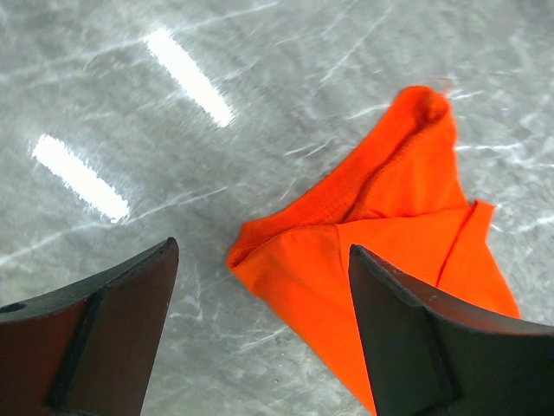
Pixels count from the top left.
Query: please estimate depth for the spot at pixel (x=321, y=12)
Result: About 0.238 m from the camera.
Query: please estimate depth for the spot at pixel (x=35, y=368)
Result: About 0.064 m from the camera.
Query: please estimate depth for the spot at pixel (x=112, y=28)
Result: About 0.205 m from the camera.
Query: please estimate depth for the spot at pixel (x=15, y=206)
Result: About 0.210 m from the camera.
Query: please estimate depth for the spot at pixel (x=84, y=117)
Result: About 0.211 m from the camera.
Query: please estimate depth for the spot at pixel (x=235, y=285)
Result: About 0.263 m from the camera.
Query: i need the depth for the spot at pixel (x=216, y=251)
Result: It's 0.253 m away.
